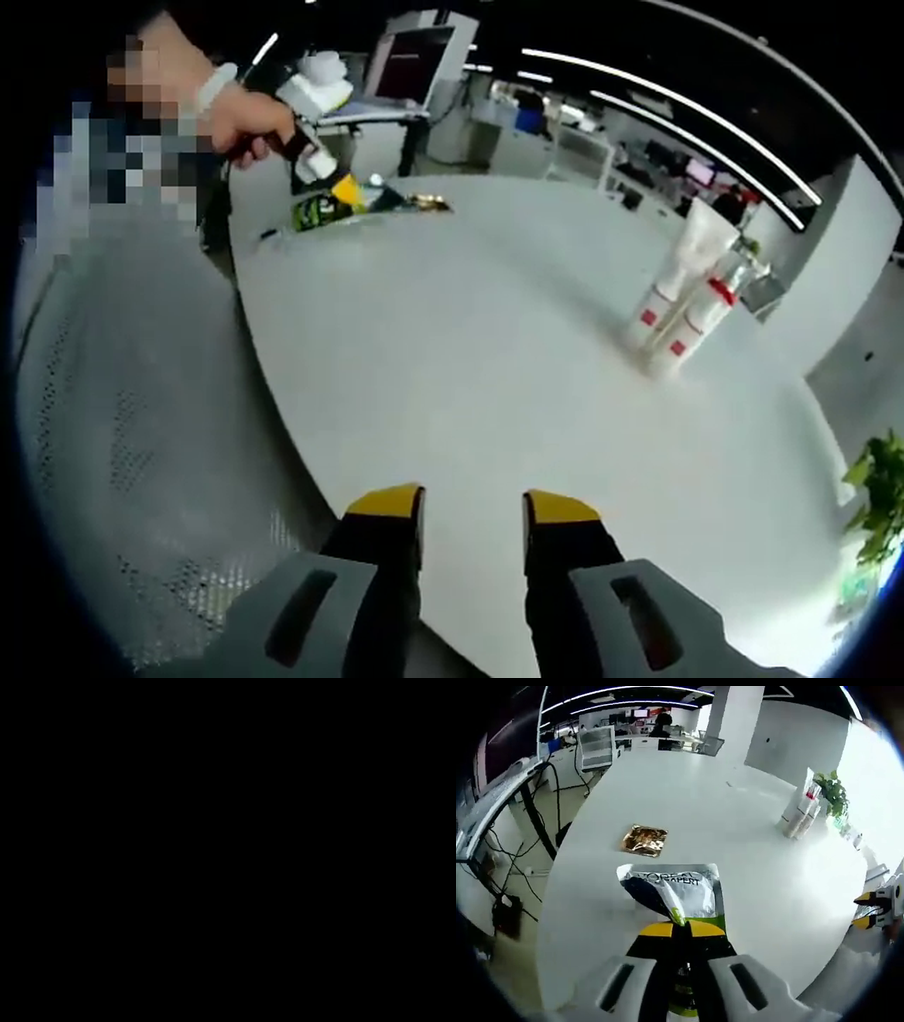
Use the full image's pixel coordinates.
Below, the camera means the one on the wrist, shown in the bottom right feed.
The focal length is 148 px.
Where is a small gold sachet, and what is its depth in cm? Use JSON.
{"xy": [643, 840], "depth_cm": 22.8}
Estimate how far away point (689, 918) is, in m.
0.108
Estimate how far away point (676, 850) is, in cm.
22.9
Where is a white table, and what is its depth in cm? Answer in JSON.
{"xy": [757, 868], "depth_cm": 23.2}
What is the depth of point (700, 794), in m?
0.374
